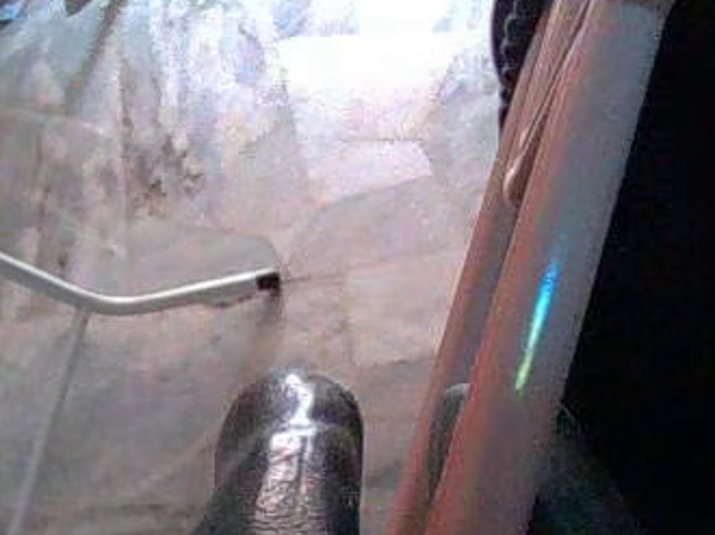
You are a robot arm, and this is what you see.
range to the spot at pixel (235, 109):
4 feet
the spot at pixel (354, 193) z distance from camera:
4 feet
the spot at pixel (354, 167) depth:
4 feet
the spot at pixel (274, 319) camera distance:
4 feet
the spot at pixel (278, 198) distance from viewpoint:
4 feet
